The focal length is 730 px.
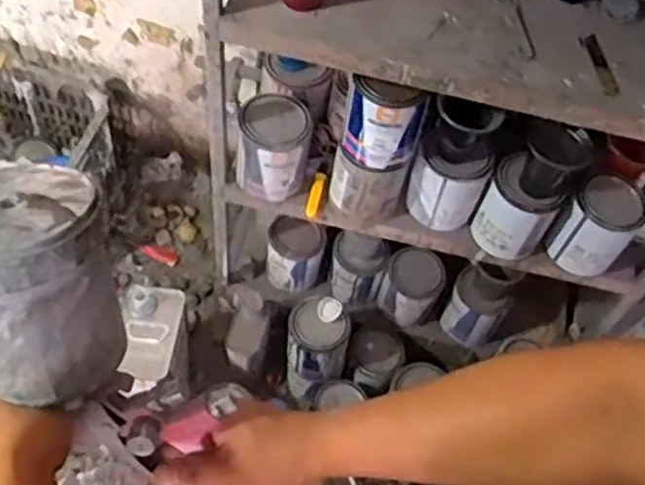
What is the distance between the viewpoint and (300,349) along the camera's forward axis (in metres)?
1.312

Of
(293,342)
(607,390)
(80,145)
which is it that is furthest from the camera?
(80,145)

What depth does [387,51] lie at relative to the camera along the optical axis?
0.850m

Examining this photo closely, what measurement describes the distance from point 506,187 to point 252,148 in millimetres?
376

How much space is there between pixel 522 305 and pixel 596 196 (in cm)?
46.3

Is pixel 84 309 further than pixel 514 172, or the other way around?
pixel 514 172

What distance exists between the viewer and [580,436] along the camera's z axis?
422mm

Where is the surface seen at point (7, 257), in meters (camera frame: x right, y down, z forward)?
(-0.161, 0.008, 0.372)

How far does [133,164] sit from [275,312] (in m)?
0.565

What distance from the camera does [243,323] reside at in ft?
4.518

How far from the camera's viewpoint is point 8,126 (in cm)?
167.5

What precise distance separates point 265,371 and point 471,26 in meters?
0.828

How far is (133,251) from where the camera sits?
5.296 feet

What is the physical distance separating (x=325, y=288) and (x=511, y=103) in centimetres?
68.3

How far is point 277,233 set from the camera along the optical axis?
1.380 metres

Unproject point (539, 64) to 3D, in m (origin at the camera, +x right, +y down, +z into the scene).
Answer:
(0.264, -0.216, 0.878)

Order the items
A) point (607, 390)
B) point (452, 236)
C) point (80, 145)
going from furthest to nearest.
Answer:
point (80, 145) → point (452, 236) → point (607, 390)

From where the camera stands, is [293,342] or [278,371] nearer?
[293,342]

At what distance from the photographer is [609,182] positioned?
1.073 m

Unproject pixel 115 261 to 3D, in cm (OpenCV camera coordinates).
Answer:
(-44.9, 4.1, 158.5)

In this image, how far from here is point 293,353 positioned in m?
1.357

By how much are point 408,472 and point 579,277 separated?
0.765 meters

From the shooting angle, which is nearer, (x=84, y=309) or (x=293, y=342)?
(x=84, y=309)
